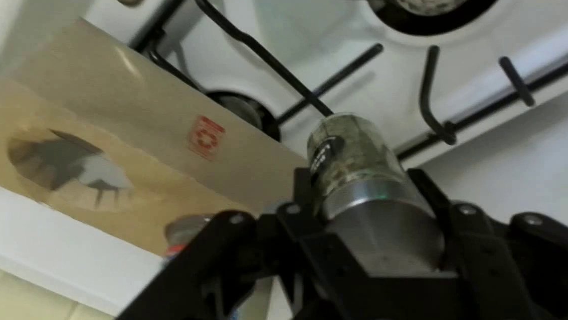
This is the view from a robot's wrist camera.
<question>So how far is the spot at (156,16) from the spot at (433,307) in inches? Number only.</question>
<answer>10.2</answer>
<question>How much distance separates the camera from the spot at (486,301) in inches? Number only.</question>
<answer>3.0</answer>
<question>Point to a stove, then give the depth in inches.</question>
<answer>(397,82), 12.1 inches</answer>
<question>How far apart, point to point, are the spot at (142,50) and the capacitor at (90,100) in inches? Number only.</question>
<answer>capacitor not found</answer>
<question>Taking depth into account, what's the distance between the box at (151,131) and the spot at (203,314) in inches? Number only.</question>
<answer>6.6</answer>
